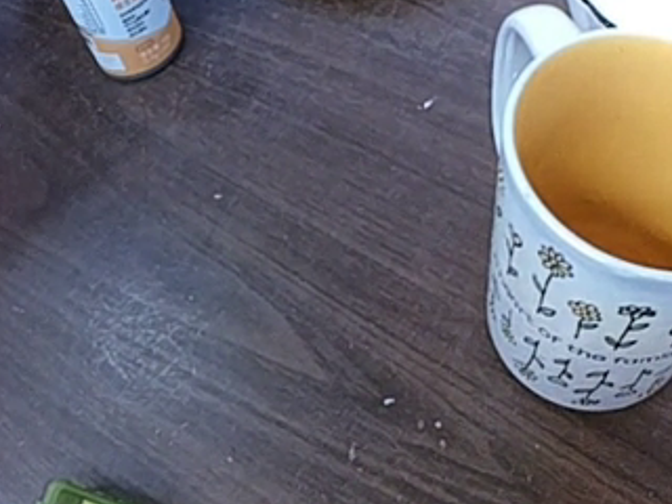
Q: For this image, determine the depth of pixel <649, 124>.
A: Around 22.2 centimeters.
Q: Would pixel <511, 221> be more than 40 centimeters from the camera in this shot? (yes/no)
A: no
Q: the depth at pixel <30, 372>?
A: The depth is 30.6 centimeters.
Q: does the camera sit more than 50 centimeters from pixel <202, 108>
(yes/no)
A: no
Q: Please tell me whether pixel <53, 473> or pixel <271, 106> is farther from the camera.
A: Pixel <271, 106>, I'd say.
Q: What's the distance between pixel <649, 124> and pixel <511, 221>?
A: Roughly 7.0 centimeters in a straight line.
